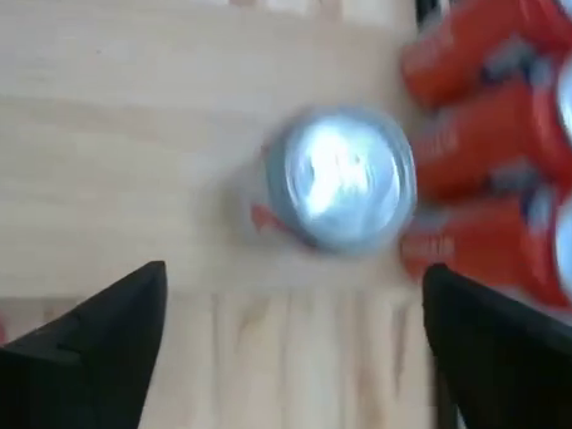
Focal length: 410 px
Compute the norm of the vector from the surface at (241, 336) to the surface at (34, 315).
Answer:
Approx. 19.1 centimeters.
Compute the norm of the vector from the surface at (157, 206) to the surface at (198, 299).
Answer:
Approx. 17.1 centimeters.
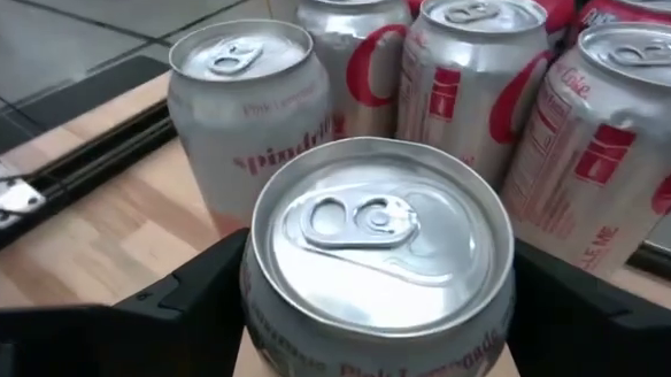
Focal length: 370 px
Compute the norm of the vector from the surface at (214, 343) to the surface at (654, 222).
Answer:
Approx. 17.2 centimeters.
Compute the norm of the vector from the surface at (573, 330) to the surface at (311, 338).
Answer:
Approx. 4.9 centimeters.
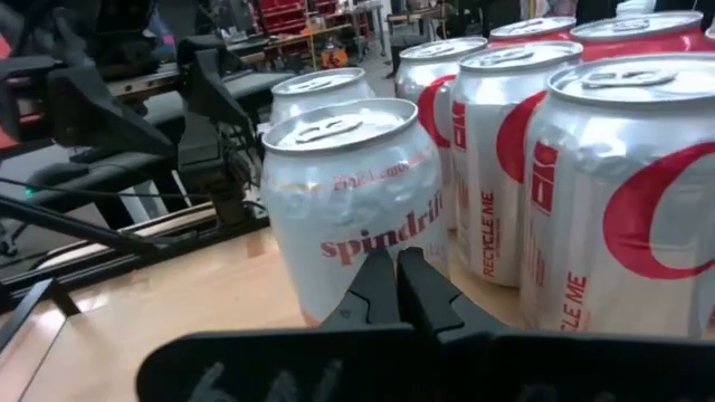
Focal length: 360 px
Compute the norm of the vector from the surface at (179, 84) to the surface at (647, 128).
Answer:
Approx. 36.1 centimeters.
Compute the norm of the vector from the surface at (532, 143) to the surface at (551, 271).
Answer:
Approx. 4.7 centimeters.
